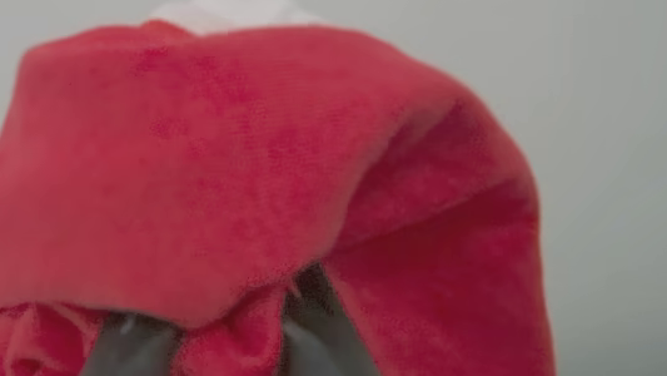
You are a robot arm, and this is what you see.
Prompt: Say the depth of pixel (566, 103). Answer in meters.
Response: 0.485

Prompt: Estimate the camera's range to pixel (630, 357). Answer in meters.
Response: 0.622

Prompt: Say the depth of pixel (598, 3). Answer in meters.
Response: 0.446

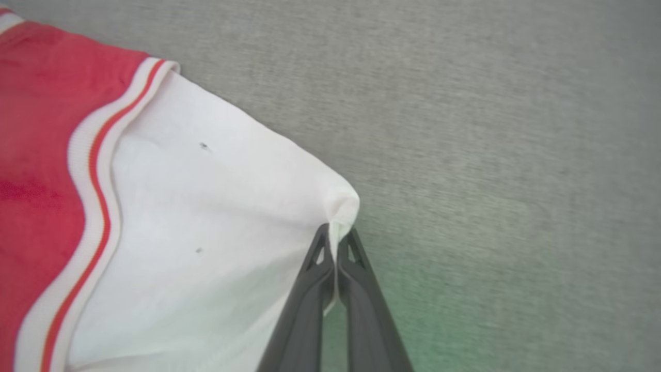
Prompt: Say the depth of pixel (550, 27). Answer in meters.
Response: 0.133

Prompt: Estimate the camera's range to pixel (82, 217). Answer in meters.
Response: 0.102

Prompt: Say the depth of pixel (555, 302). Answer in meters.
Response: 0.101

